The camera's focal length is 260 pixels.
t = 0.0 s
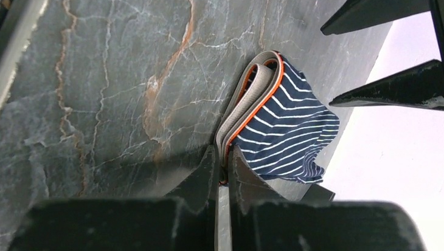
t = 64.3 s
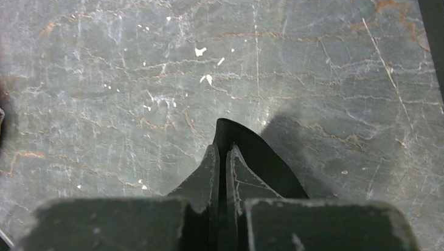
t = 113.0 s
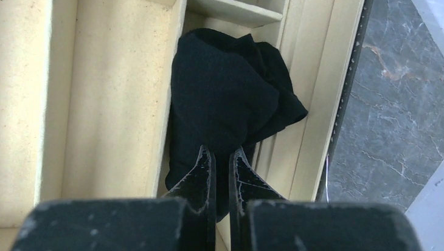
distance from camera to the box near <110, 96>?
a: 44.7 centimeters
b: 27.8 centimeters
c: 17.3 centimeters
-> c
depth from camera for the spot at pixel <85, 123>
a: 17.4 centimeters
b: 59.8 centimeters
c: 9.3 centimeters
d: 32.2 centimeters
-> a
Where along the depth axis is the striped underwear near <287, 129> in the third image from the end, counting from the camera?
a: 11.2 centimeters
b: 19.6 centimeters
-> b
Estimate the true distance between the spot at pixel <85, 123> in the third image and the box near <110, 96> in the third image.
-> 2.4 centimeters
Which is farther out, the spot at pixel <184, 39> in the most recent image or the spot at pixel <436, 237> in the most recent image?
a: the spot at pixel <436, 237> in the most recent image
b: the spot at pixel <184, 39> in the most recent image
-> a
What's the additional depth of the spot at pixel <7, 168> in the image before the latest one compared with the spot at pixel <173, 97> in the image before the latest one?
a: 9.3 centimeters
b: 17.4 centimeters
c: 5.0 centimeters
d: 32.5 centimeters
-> b
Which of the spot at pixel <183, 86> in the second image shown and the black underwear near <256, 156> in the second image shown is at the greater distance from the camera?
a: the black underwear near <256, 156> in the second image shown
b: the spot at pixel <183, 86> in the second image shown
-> b
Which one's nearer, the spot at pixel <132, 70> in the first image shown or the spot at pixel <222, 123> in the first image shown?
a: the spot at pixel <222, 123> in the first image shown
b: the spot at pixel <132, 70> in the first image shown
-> b
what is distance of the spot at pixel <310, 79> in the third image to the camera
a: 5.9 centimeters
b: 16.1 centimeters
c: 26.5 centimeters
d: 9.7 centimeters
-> b
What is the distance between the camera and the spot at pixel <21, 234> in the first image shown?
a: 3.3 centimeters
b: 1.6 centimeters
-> a
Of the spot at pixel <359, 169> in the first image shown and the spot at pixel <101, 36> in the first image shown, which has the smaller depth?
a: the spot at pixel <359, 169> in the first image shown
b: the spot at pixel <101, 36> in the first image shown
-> b
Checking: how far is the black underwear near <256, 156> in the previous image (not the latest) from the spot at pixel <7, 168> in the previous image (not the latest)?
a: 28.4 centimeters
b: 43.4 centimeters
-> b
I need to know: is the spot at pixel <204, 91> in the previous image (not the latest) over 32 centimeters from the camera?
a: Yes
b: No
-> b
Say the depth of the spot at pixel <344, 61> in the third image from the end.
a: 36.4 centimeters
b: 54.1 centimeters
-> a
